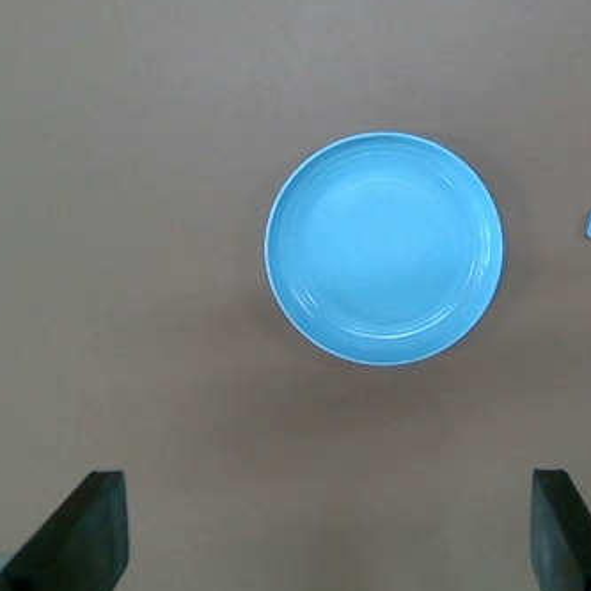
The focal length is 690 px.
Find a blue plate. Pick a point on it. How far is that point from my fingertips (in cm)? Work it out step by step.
Where the fingertips would meet: pixel (331, 486), depth ≈ 16.4 cm
Blue plate: pixel (382, 228), depth ≈ 58.5 cm
Forward = object depth − fingertip depth = 58.5 − 16.4 = 42.1 cm
Right of the fingertips ≈ 1.7 cm
Down from the fingertips ≈ -6.1 cm
Straight-line distance = √(forward² + right² + down²) = √(42.1² + 1.7² + (-6.1)²) = 42.6 cm
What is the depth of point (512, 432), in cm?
61.8
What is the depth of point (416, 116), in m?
0.576
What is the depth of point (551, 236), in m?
0.592
